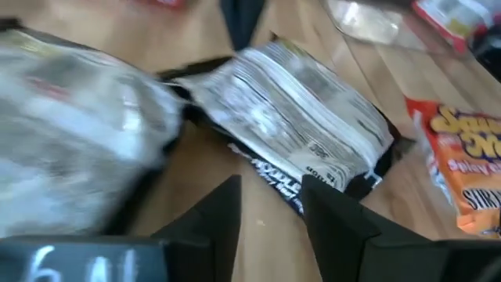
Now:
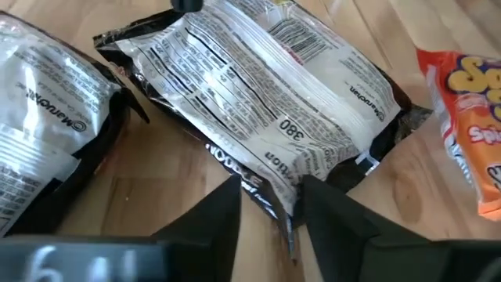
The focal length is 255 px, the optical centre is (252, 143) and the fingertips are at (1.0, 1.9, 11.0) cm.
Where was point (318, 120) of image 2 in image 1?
[338, 144]
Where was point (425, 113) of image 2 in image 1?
[411, 142]
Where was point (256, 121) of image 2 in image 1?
[293, 144]
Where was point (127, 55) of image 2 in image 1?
[188, 90]
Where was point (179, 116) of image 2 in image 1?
[233, 138]
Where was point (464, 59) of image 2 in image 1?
[442, 107]
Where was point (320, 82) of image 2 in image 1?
[336, 116]
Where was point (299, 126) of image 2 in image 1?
[325, 149]
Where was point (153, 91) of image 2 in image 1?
[210, 118]
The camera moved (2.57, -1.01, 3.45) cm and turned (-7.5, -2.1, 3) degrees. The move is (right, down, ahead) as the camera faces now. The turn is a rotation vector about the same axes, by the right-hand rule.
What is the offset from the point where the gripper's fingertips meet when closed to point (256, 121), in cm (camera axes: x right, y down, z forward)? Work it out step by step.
Same point in image 1: (293, 144)
Lens distortion: small
With the camera's turn undone = (293, 144) rotated by (7.5, 2.1, -3) degrees = (302, 108)
Disparity in x = 302 - 256 = 46 px
Pixels from centre = 302 - 252 = 50 px
Depth = (focal length * move right - pixels from centre * move ahead) / disparity = (255 * 2.57 - 50 * 3.45) / 46 = (655.35 - 172.5) / 46 = 482.85 / 46 = 10.5 cm
Right of the camera = (x - centre x) * depth / focal length = (256 - 252) * 10.5 / 255 = 0.2 cm
Down from the camera = (y - centre y) * depth / focal length = (121 - 143) * 10.5 / 255 = -0.9 cm
From the fingertips = (right, down, depth) - fingertips = (0.2, -0.9, 10.5) - (1.0, 1.9, 11.0) = (-0.8, -2.8, -0.5) cm
If I closed now, would that point be between the fingertips? no
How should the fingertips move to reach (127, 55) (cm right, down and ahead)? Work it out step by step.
Same point in image 1: (188, 90)
Lens distortion: small
With the camera's turn undone = (188, 90) rotated by (7.5, 2.1, -3) degrees = (192, 58)
Disparity in x = 192 - 127 = 65 px
Pixels from centre = 192 - 252 = -60 px
Depth = (focal length * move right - pixels from centre * move ahead) / disparity = (255 * 2.57 - (-60) * 3.45) / 65 = (655.35 - (-207)) / 65 = 862.35 / 65 = 13.3 cm
Right of the camera = (x - centre x) * depth / focal length = (127 - 252) * 13.3 / 255 = -6.5 cm
Down from the camera = (y - centre y) * depth / focal length = (55 - 143) * 13.3 / 255 = -4.6 cm
From the fingertips = (right, down, depth) - fingertips = (-6.5, -4.6, 13.3) - (1.0, 1.9, 11.0) = (-7.5, -6.5, 2.3) cm
If I closed now, would that point be between the fingertips? no
